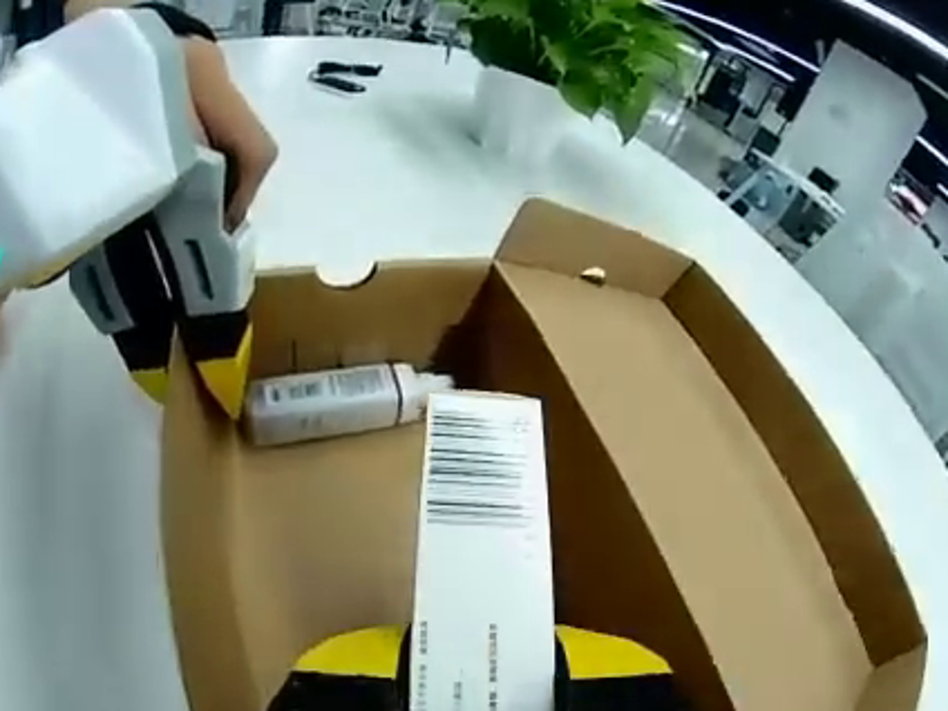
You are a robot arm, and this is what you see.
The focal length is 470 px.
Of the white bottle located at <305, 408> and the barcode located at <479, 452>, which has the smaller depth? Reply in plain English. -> Of the white bottle located at <305, 408> and the barcode located at <479, 452>, the one in front from the camera's view is the barcode.
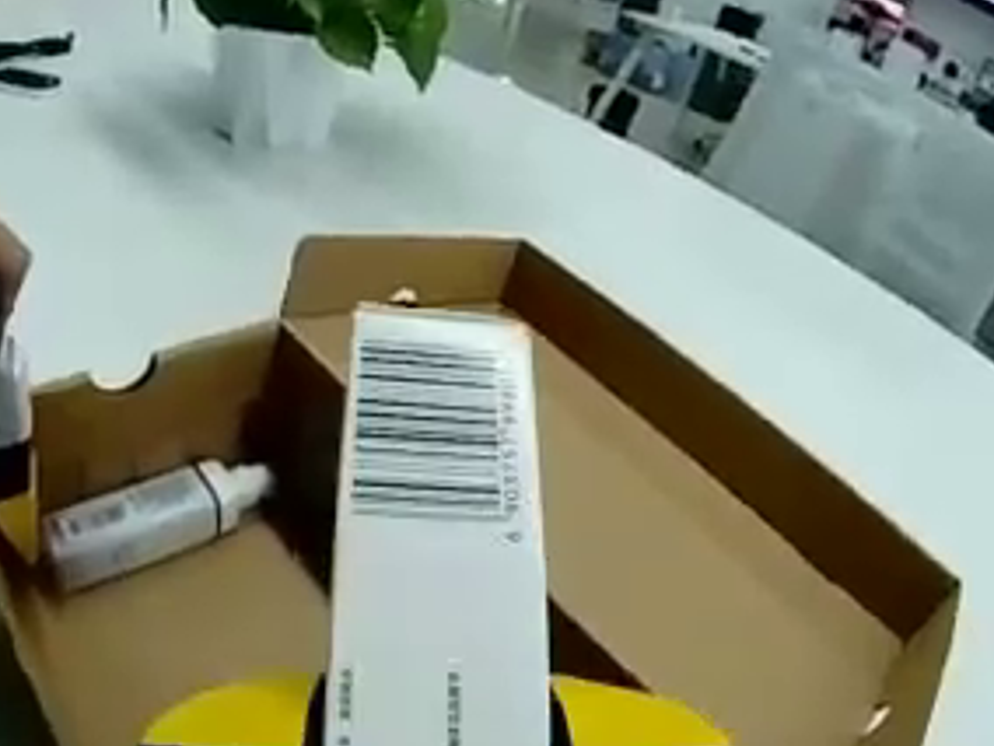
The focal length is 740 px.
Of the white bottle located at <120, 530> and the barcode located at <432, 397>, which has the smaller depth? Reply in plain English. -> Of the white bottle located at <120, 530> and the barcode located at <432, 397>, the one in front from the camera's view is the barcode.
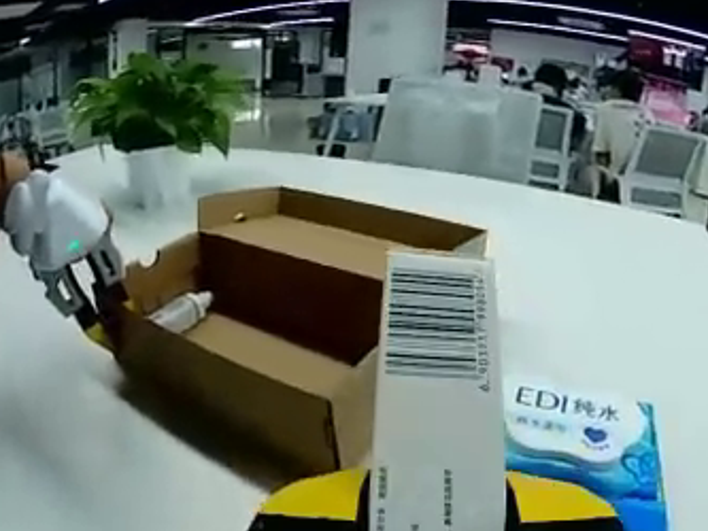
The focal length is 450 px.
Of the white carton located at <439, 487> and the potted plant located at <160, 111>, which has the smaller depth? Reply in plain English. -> Of the white carton located at <439, 487> and the potted plant located at <160, 111>, the one in front from the camera's view is the white carton.
